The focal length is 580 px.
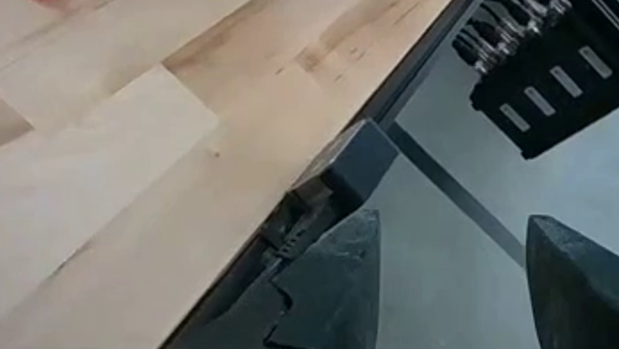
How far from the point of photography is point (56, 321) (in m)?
0.246

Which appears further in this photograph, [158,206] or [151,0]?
[151,0]

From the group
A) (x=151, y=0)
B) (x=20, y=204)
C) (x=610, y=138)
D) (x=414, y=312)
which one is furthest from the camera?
(x=610, y=138)

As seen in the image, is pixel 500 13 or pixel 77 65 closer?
pixel 77 65

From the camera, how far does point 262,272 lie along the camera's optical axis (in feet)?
0.950

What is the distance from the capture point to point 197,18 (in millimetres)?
340

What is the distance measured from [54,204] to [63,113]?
1.76 inches

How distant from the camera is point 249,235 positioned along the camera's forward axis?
0.298 metres

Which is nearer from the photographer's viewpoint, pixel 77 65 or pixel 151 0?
pixel 77 65

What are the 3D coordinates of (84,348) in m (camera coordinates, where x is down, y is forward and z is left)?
(0.067, 0.246, 0.085)

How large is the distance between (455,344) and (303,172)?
4.080ft

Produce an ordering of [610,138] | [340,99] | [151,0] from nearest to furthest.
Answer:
[151,0], [340,99], [610,138]

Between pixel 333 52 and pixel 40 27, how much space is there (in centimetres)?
16.7

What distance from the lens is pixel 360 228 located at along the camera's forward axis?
0.322ft

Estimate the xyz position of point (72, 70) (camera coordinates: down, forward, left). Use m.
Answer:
(-0.049, 0.293, 0.110)

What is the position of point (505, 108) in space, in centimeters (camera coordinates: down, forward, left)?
(-8.4, 70.6, -24.9)

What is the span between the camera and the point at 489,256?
5.338 ft

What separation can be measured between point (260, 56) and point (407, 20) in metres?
0.140

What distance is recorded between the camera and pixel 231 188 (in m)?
0.305

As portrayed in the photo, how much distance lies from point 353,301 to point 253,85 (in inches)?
10.74

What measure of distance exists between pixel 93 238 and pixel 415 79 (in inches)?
9.39

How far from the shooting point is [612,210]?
2.015 meters

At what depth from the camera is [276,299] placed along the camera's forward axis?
0.240 ft
